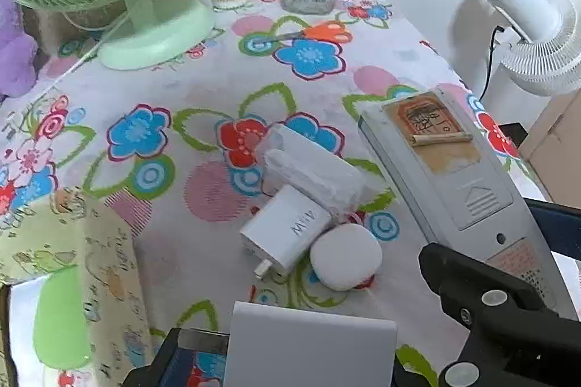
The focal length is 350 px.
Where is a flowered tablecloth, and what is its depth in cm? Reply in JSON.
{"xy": [179, 108], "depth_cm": 35.4}
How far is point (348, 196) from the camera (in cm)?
26.0
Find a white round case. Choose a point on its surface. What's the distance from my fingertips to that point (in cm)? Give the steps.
Where the fingertips would meet: pixel (274, 337), depth ≈ 13.1 cm
White round case: pixel (346, 255), depth ≈ 26.4 cm
Forward = object depth - fingertip depth = 26.4 - 13.1 = 13.3 cm
Right of the fingertips ≈ 5.5 cm
Down from the fingertips ≈ -2.7 cm
Straight-line distance = √(forward² + right² + down²) = √(13.3² + 5.5² + (-2.7)²) = 14.6 cm
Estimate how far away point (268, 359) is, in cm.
8.7
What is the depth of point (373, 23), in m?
0.415
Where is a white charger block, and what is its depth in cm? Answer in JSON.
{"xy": [309, 364], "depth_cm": 8.7}
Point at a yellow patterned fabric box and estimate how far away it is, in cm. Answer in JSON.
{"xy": [41, 298], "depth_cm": 24.9}
